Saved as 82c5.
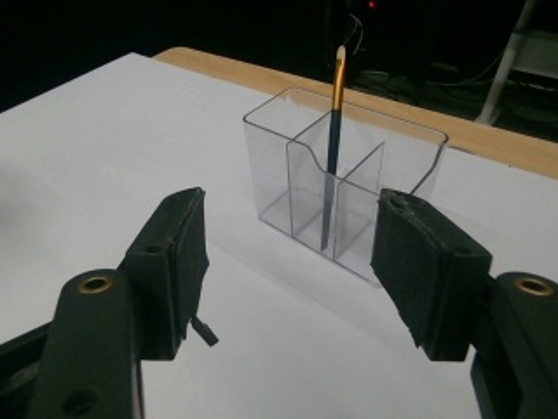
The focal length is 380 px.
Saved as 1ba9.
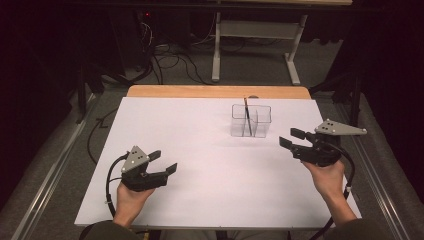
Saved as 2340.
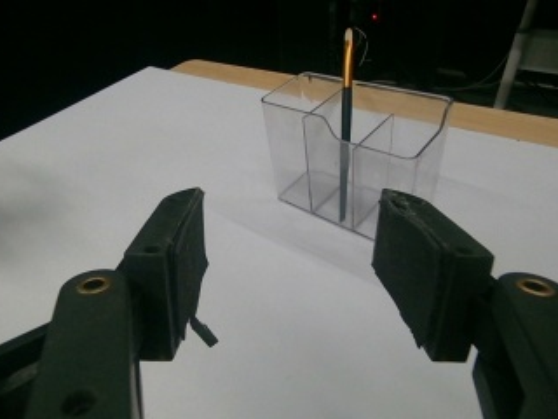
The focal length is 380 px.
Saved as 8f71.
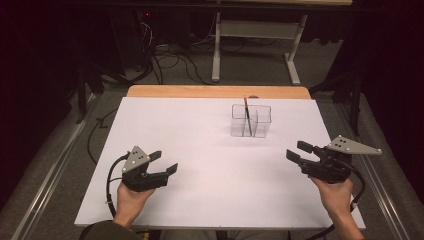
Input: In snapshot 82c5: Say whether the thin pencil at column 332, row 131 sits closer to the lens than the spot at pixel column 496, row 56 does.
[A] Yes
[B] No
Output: A
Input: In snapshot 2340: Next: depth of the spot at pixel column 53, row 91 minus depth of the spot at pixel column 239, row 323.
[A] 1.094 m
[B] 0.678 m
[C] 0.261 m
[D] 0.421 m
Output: B
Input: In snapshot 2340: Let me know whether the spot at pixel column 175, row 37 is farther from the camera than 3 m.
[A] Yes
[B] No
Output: B
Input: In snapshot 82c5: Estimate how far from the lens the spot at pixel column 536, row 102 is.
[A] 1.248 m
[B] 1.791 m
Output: B
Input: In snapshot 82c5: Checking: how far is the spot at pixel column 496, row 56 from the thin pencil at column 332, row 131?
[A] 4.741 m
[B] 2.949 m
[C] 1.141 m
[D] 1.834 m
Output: D
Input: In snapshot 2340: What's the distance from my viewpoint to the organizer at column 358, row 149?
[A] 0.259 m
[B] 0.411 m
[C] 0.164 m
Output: A
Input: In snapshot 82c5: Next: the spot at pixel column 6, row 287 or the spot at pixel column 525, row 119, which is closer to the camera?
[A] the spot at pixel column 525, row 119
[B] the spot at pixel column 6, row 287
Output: B
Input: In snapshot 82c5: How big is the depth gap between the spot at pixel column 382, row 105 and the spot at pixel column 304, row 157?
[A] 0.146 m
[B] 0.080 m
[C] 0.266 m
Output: C
